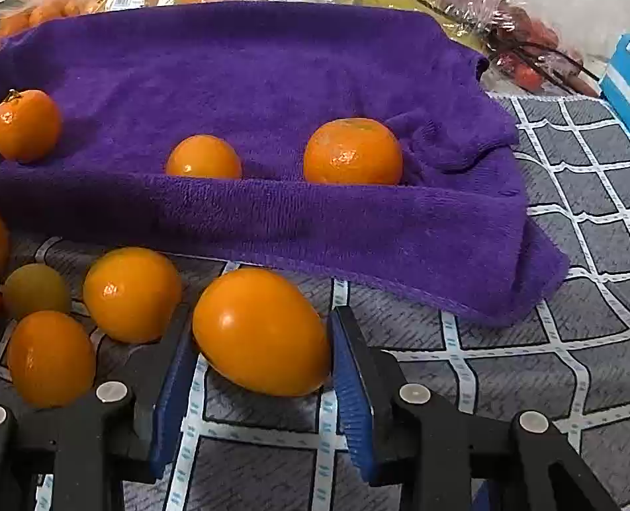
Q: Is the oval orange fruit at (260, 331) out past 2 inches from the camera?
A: yes
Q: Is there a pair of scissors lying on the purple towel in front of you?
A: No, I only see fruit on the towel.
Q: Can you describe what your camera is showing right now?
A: My gripper's two fingers are around an orange fruit above a dark grey cloth with a pale grid pattern. More round fruits sit to the left, and others rest on a purple towel behind. Some bagged items are visible along the top edge.
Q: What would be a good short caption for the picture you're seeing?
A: Robot gripper picking up orange fruit
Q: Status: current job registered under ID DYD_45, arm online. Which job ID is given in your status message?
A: DYD_45
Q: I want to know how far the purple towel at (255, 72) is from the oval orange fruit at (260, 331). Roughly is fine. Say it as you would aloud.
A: eight inches
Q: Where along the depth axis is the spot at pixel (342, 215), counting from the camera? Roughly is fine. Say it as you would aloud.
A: six inches
